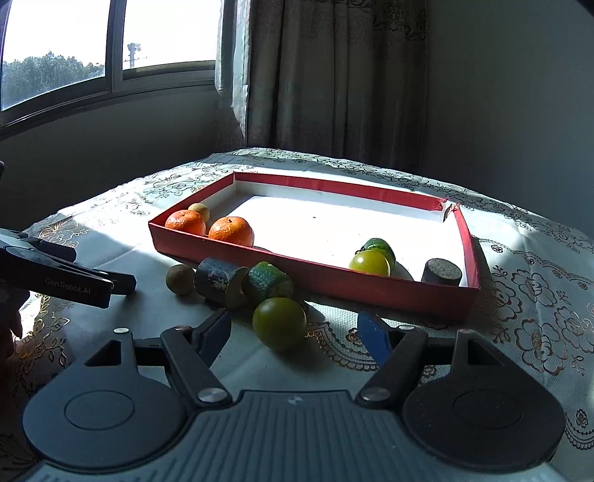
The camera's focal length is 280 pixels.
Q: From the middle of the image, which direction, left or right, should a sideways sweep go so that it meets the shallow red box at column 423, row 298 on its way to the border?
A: right
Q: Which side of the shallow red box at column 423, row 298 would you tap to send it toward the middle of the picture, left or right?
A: right
